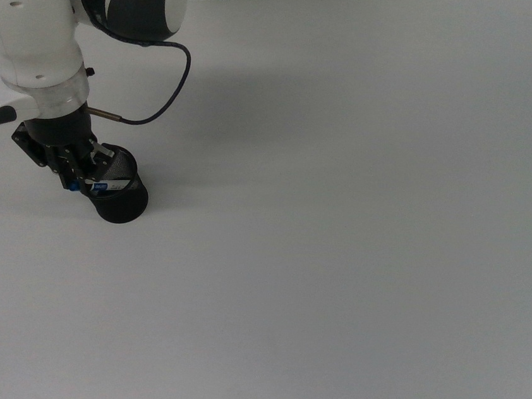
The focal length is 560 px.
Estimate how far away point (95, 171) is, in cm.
73.7
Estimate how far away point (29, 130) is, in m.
0.664
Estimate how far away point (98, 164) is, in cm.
72.3
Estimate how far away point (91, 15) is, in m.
0.595
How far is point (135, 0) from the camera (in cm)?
56.9
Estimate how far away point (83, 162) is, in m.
0.742
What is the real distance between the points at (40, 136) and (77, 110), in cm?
5.4
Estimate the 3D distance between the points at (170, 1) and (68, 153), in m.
0.247
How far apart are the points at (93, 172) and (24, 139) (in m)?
0.093
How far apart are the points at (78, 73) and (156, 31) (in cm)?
9.8
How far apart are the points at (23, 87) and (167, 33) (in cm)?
16.0
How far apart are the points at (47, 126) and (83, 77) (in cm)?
7.2
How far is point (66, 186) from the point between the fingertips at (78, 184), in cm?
1.6
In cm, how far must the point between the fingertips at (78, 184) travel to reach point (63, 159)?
4.8
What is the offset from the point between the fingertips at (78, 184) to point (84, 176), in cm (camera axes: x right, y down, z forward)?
2.6, -1.0, -4.3
